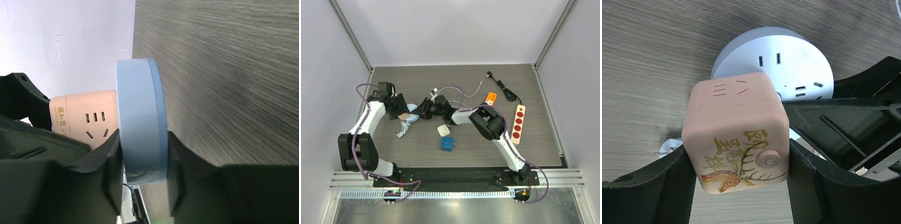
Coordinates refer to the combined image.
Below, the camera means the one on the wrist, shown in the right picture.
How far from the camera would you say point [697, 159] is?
around 4.2 inches
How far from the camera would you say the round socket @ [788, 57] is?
around 5.7 inches
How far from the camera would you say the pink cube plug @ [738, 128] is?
around 3.9 inches
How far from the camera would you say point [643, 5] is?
around 6.9 inches
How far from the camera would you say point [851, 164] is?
around 6.5 inches
